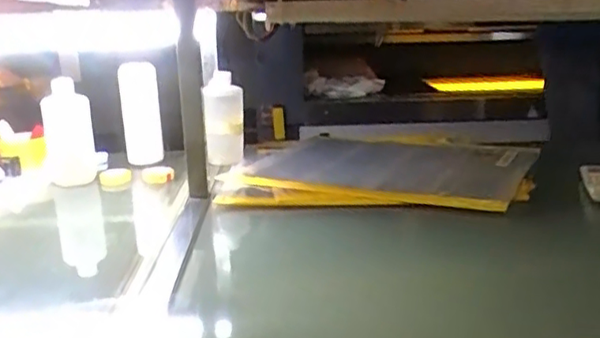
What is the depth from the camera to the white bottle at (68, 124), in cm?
104.4
